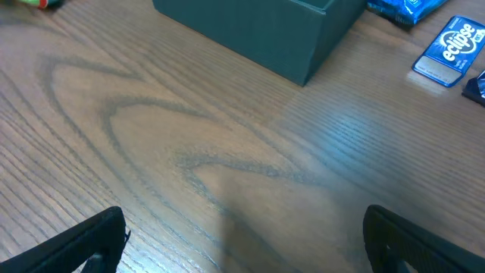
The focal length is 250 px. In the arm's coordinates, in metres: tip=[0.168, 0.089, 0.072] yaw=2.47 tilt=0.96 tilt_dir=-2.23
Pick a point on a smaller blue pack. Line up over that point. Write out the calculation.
Smaller blue pack: pixel (443, 64)
Where the gripper would land: (242, 249)
Gap right in the image ≈ 0.184 m
Gap up in the image ≈ 0.154 m
Image right, in the arm's axes = (cos(yaw), sin(yaw)) = (cos(2.47), sin(2.47)) = (-0.783, 0.622)
Image up, in the arm's axes = (-sin(yaw), cos(yaw)) = (-0.622, -0.783)
Move = gap right × image right + gap up × image up = 0.184 × (-0.783, 0.622) + 0.154 × (-0.622, -0.783) = (-0.240, -0.006) m
Target = tip + move = (0.168, 0.089) + (-0.240, -0.006) = (-0.072, 0.083) m
Distance to move = √((-0.240)² + (-0.006)²) = 0.240 m
Already lined up (within 0.02 m)? 0.240 ≥ 0.02, so no
